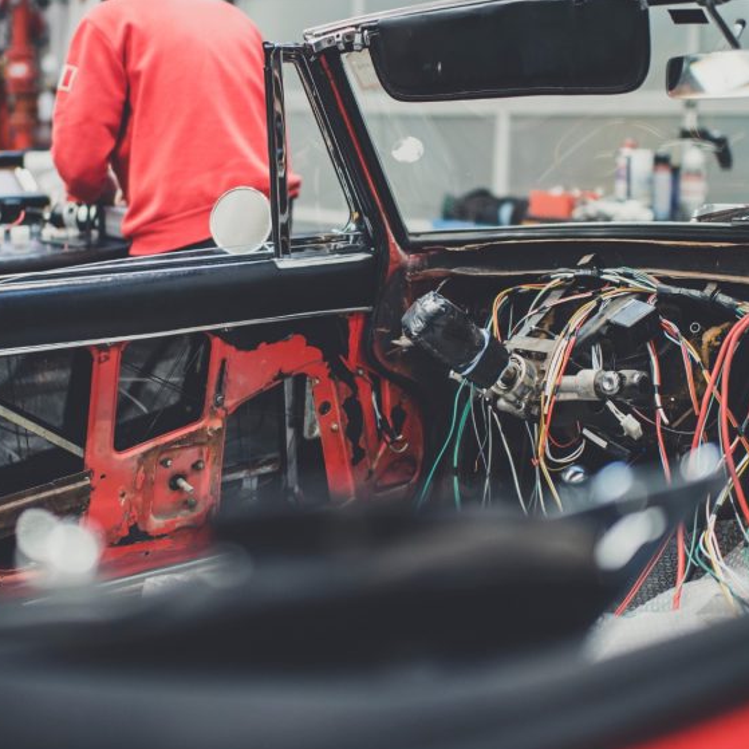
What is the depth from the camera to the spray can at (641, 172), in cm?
535.5
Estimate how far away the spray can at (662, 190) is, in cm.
529.3
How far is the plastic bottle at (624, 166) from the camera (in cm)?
543.8
